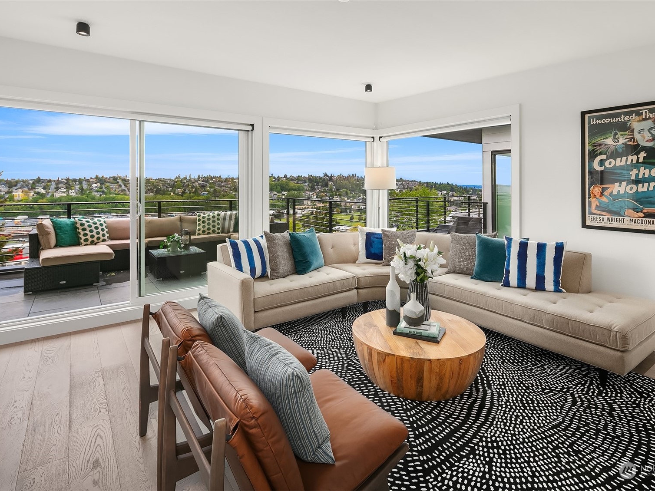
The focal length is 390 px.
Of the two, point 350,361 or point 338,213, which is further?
point 338,213

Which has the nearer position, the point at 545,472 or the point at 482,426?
the point at 545,472

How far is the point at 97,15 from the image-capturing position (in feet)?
9.49

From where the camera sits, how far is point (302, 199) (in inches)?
215

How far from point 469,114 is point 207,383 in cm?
438

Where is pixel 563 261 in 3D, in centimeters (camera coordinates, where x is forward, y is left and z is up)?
(343, -212, -14)

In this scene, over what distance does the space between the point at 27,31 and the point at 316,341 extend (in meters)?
3.50

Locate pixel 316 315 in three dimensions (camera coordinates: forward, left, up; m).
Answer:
(4.24, 0.11, -0.76)

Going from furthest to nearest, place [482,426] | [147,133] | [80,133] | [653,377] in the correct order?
[80,133], [147,133], [653,377], [482,426]

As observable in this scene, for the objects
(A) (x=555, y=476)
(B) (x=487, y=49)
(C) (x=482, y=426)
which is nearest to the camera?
(A) (x=555, y=476)

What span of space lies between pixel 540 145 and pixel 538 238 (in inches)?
38.3

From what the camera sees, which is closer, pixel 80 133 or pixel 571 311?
pixel 571 311

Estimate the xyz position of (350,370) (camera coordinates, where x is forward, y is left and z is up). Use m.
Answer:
(2.91, -0.18, -0.94)

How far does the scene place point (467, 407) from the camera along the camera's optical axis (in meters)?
2.37

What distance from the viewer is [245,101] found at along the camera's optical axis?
4640 millimetres

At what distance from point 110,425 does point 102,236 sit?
4.27m

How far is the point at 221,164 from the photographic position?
15.4ft

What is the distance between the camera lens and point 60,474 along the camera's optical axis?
187 cm

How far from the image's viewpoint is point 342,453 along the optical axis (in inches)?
51.5

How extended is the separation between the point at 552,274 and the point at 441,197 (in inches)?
100

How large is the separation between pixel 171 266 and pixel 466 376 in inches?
134

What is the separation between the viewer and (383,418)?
4.82 ft

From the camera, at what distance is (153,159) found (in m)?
4.23
